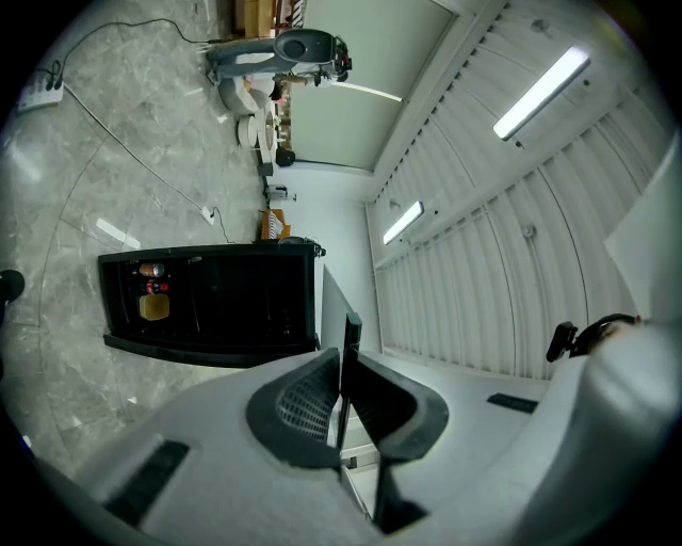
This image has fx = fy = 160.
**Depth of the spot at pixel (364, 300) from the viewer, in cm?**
Roughly 352.8 centimeters.

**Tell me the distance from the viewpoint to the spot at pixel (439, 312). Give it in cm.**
Roughly 200.1 centimeters.

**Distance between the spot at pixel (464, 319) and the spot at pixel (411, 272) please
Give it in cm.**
Roughly 118.3 centimeters.

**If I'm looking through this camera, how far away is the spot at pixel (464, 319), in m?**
Roughly 1.604 meters.

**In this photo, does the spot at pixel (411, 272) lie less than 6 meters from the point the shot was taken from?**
Yep.

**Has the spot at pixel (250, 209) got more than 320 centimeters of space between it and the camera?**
Nope.

